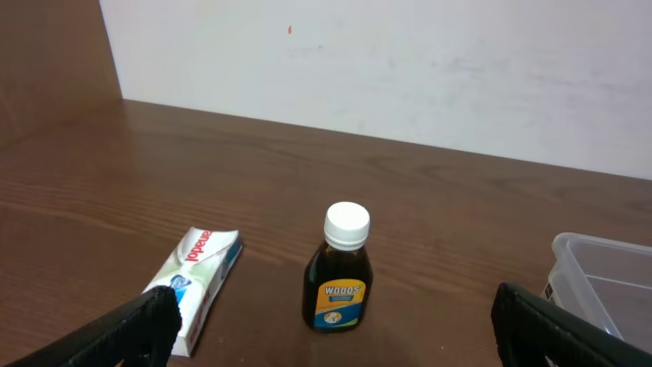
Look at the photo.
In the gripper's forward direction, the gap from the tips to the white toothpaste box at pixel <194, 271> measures 14 cm.
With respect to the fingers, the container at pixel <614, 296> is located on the right.
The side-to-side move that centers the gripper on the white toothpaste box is 11 cm to the left.
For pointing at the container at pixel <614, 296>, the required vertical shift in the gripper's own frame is down.
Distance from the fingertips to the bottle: 14 cm.
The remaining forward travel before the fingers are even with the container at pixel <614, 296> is 12 cm.
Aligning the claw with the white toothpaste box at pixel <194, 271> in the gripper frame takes 11 cm to the left and 11 cm down.
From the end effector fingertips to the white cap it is 13 cm.
